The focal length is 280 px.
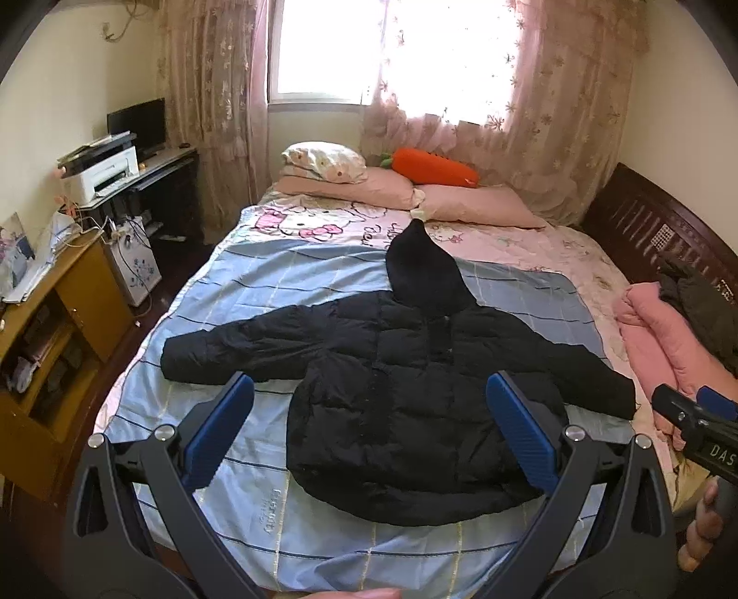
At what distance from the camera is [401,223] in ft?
3.784

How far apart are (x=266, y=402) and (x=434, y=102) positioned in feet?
4.908

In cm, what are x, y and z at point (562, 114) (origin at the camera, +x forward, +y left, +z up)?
(108.8, -110.4, 102.2)

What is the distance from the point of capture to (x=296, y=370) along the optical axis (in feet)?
1.810

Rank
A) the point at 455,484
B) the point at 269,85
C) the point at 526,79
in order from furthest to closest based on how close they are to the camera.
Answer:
the point at 269,85, the point at 526,79, the point at 455,484

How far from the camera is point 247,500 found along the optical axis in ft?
1.156

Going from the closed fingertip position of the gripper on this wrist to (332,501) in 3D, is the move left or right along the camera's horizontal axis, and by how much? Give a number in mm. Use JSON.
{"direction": "left", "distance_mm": 58}

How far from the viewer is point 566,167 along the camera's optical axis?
1283 millimetres

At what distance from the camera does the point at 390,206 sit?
1261 mm

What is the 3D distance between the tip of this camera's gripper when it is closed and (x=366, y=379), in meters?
0.428

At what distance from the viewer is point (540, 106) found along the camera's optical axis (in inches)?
43.15

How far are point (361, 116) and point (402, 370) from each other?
1.365 m

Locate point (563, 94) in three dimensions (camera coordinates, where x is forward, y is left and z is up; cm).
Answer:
(100.3, -109.6, 112.2)

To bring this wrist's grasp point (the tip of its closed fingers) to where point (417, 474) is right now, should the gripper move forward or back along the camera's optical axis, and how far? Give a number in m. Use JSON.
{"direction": "forward", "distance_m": 0.271}

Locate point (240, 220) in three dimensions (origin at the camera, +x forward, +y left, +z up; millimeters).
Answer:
(1068, 535, 308)

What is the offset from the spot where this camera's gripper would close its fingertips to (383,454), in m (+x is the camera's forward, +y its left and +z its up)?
(0.289, -0.025, -0.234)

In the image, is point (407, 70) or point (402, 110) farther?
point (402, 110)

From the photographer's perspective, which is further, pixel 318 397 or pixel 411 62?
pixel 411 62

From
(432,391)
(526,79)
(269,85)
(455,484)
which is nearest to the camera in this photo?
(455,484)

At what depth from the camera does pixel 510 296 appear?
2.809 feet

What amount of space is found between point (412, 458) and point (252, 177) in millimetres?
1676

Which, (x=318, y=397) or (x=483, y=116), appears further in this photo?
(x=483, y=116)

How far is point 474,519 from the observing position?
1.161 feet

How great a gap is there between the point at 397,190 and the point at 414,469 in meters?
1.167

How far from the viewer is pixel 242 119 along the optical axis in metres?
1.264

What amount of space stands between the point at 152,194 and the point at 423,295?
1816mm

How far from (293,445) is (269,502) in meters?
0.117
